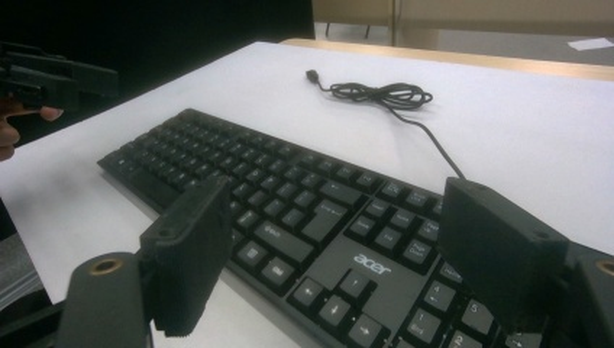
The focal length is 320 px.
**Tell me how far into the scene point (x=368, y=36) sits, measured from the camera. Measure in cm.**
From the viewpoint of this photo, point (x=368, y=36) is 258.5 centimetres away.

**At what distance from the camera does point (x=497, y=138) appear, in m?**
The range from the camera to point (x=497, y=138) is 0.291 metres.

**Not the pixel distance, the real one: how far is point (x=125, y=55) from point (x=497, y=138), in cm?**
The distance from point (x=125, y=55) to point (x=497, y=138) is 58.2 centimetres.

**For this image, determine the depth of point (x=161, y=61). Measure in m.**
Point (x=161, y=61) appears at a camera distance of 0.590 metres.

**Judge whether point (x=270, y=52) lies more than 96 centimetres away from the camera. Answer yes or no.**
no

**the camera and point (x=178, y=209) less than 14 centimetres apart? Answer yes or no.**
yes

